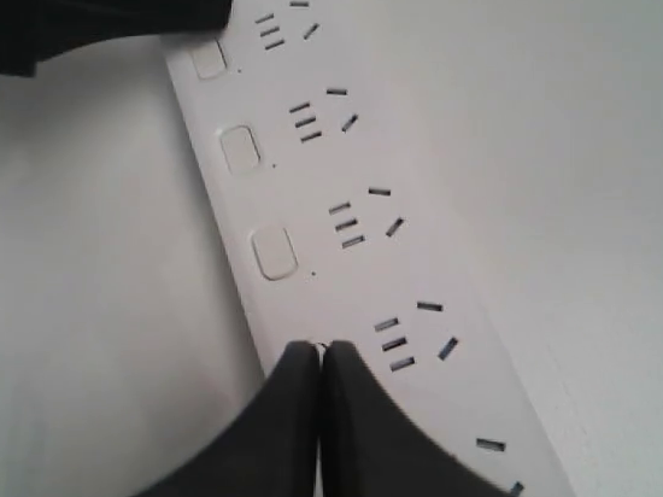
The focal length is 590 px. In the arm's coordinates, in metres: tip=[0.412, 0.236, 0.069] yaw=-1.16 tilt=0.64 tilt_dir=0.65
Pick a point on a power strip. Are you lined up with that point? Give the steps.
Power strip: pixel (339, 240)
Spot straight below the gripper: (354, 414)
Gap right in the picture ≈ -0.003 m
Gap up in the picture ≈ 0.055 m
Picture right, in the arm's axes = (cos(yaw), sin(yaw)) = (cos(-1.16), sin(-1.16)) = (0.399, -0.917)
Picture up, in the arm's axes = (-sin(yaw), cos(yaw)) = (0.917, 0.399)
Move = gap right * picture right + gap up * picture up = -0.003 * (0.399, -0.917) + 0.055 * (0.917, 0.399) = (0.049, 0.025) m
Target = tip + move = (0.412, 0.236) + (0.049, 0.025) = (0.461, 0.261) m
Length of the move = sqrt(0.049^2 + 0.025^2) = 0.055 m
Lined up (within 0.02 m)? 0.055 >= 0.02, so no
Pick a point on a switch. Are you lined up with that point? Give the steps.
Switch: pixel (277, 261)
Spot straight below the gripper: (354, 414)
Gap right in the picture ≈ -0.024 m
Gap up in the picture ≈ 0.048 m
Picture right, in the arm's axes = (cos(yaw), sin(yaw)) = (cos(-1.16), sin(-1.16)) = (0.399, -0.917)
Picture up, in the arm's axes = (-sin(yaw), cos(yaw)) = (0.917, 0.399)
Move = gap right * picture right + gap up * picture up = -0.024 * (0.399, -0.917) + 0.048 * (0.917, 0.399) = (0.034, 0.041) m
Target = tip + move = (0.412, 0.236) + (0.034, 0.041) = (0.446, 0.277) m
Length of the move = sqrt(0.034^2 + 0.041^2) = 0.053 m
Lined up (within 0.02 m)? 0.053 >= 0.02, so no
